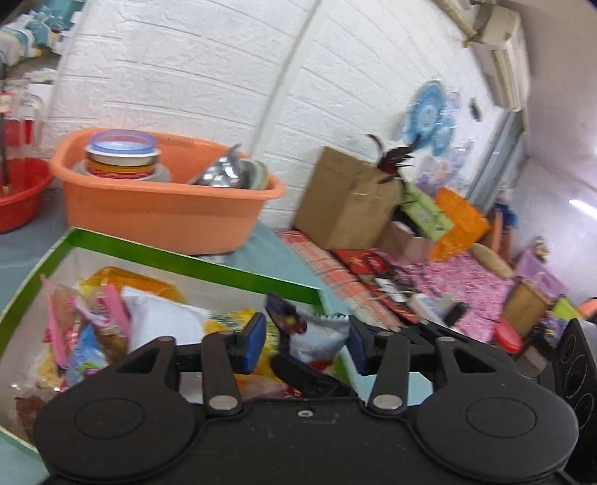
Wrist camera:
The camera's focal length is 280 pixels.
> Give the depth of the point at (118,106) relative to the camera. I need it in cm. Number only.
33.8
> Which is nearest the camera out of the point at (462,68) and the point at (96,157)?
point at (96,157)
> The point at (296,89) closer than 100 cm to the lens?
Yes
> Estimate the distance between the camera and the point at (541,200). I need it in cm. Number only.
241.0
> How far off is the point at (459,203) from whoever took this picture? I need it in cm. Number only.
105.4
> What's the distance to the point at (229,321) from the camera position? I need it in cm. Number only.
21.9
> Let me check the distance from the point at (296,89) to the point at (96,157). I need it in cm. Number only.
44.7
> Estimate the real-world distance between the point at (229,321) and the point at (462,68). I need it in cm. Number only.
127.3
